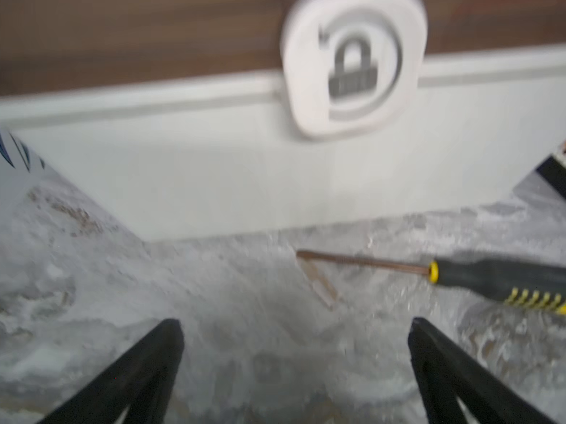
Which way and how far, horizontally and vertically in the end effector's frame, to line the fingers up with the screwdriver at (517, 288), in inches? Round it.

To line the gripper up with the screwdriver at (517, 288) in its own frame, it should move 5 inches right and 1 inch down.

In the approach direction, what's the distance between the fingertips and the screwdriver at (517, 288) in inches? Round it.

The screwdriver at (517, 288) lies ahead of the gripper tips, along the gripper axis, by 2 inches.

